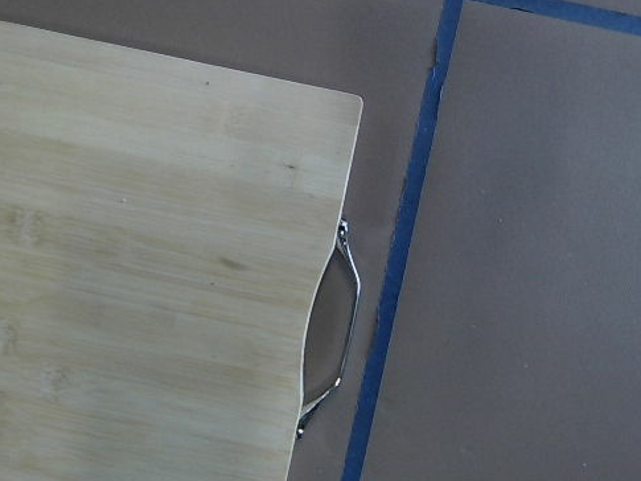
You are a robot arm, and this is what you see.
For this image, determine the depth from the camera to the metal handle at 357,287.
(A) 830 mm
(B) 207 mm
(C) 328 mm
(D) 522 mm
(C) 328 mm
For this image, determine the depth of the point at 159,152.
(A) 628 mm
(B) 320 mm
(B) 320 mm
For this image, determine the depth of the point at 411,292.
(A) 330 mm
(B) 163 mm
(A) 330 mm
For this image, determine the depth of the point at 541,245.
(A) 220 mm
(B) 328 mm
(B) 328 mm
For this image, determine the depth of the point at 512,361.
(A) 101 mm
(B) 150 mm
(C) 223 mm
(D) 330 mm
(D) 330 mm
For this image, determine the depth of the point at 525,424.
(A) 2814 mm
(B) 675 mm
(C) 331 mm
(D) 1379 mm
(C) 331 mm
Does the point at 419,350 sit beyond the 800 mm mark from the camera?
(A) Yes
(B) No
(B) No
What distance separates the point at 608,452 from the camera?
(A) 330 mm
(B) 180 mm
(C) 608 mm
(A) 330 mm
